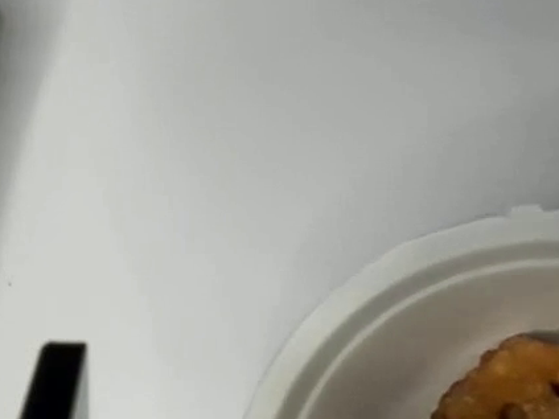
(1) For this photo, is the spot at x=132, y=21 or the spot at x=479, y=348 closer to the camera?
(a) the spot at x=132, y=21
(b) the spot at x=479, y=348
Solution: b
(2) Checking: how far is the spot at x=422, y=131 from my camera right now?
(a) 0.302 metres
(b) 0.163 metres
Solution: a
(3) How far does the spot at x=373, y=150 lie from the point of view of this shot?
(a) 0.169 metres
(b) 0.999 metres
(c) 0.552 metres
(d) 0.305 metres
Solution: d
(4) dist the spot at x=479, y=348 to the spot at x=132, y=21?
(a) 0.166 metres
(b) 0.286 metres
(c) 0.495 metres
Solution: a
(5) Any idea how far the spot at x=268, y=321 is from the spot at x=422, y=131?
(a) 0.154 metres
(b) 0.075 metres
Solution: b
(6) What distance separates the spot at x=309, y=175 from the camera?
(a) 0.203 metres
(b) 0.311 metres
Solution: b
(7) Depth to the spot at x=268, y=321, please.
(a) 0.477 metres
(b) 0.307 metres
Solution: b
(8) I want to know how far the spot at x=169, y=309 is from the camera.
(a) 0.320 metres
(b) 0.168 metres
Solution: a
